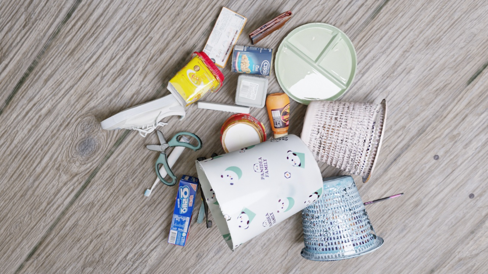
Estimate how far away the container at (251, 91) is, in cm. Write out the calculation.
Edge pixels: (254, 74), (249, 107)
Physical span ≈ 8.9 cm
Span in the image = √((254 - 249)² + (107 - 74)²) = 33 px
Focal length ≈ 350 px
Depth = focal length · physical span / span in the image = 350 · 8.9 / 33 = 94.4 cm
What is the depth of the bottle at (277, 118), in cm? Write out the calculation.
Edge pixels: (275, 93), (283, 136)
Physical span ≈ 12.6 cm
Span in the image = √((283 - 275)² + (136 - 93)²) = 44 px
Depth = focal length · physical span / span in the image = 350 · 12.6 / 44 = 100.2 cm
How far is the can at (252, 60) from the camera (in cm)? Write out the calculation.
Edge pixels: (231, 58), (271, 62)
Physical span ≈ 11.1 cm
Span in the image = √((271 - 231)² + (62 - 58)²) = 40 px
Depth = focal length · physical span / span in the image = 350 · 11.1 / 40 = 97.1 cm
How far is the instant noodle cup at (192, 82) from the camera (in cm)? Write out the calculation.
Edge pixels: (175, 98), (214, 64)
Physical span ≈ 14.0 cm
Span in the image = √((214 - 175)² + (98 - 64)²) = 52 px
Depth = focal length · physical span / span in the image = 350 · 14.0 / 52 = 94.2 cm
